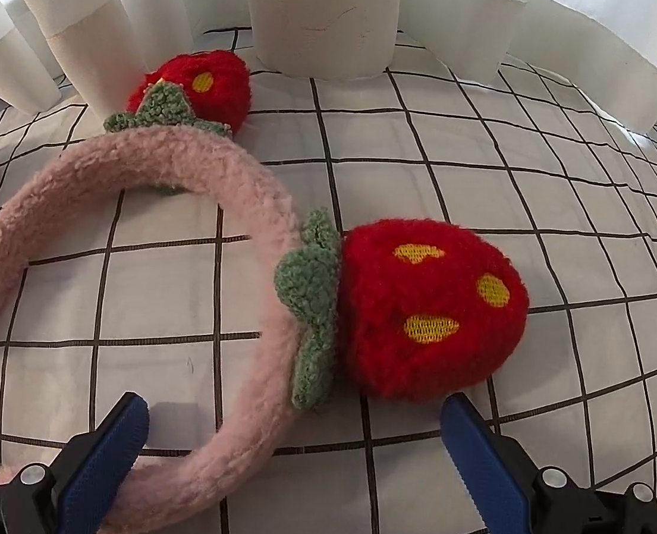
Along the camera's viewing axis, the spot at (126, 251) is 0.129m out.
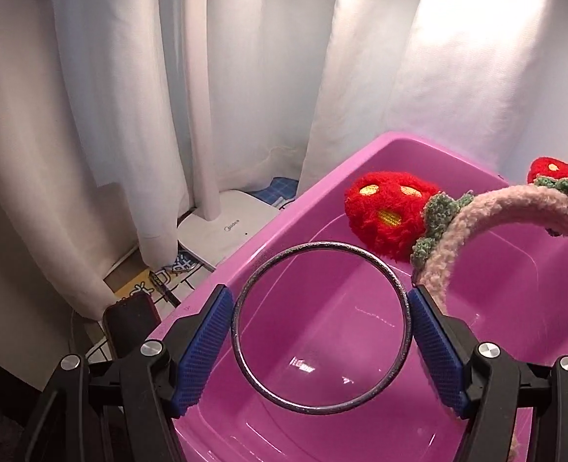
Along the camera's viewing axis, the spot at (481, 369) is 0.062m out.
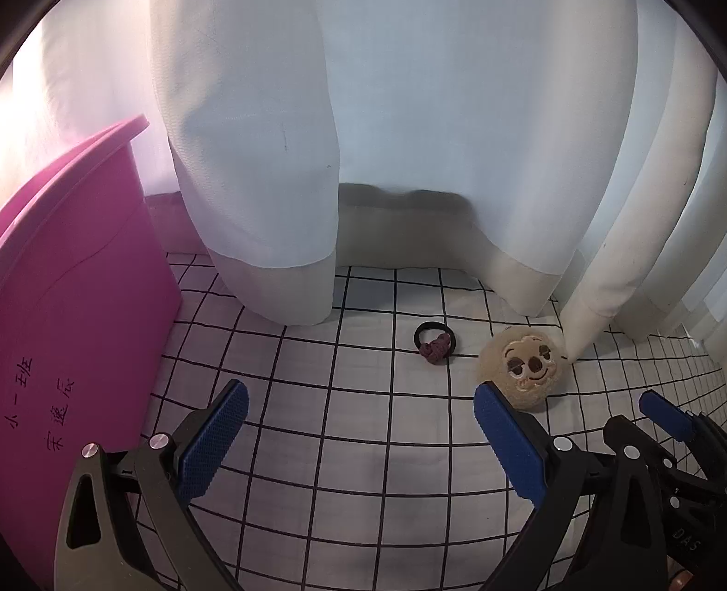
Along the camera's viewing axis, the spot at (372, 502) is 0.154m out.
